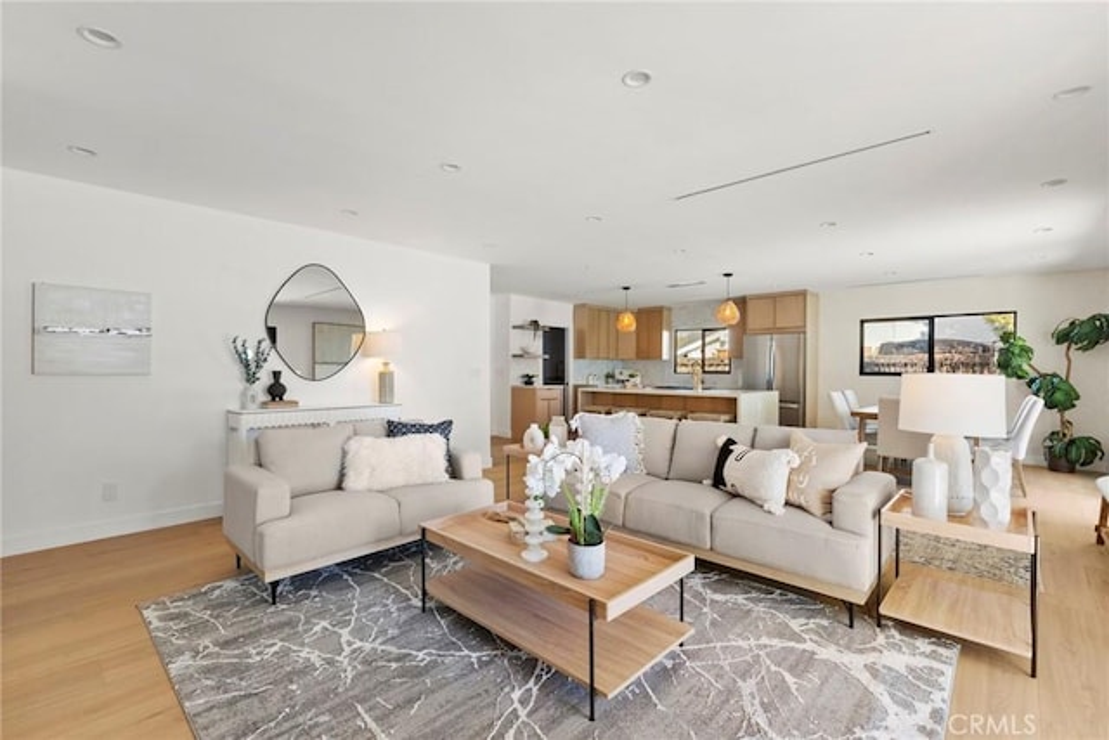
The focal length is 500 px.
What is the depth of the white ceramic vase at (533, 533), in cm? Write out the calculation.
Edges: (534, 497), (534, 563)
Actual size ~ 29.3 cm
Size in the image = 563 - 497 = 66 px
Depth = focal length * actual size / size in the image = 500 * 29.3 / 66 = 222.0 cm
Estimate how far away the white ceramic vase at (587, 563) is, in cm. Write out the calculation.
Edges: (568, 560), (606, 560)
Actual size ~ 14.8 cm
Size in the image = 606 - 568 = 38 px
Depth = focal length * actual size / size in the image = 500 * 14.8 / 38 = 194.7 cm
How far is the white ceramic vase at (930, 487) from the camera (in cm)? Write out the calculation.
Edges: (930, 444), (930, 520)
Actual size ~ 35.1 cm
Size in the image = 520 - 444 = 76 px
Depth = focal length * actual size / size in the image = 500 * 35.1 / 76 = 230.9 cm
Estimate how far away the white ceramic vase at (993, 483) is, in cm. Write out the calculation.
Edges: (993, 449), (993, 529)
Actual size ~ 36.4 cm
Size in the image = 529 - 449 = 80 px
Depth = focal length * actual size / size in the image = 500 * 36.4 / 80 = 227.5 cm
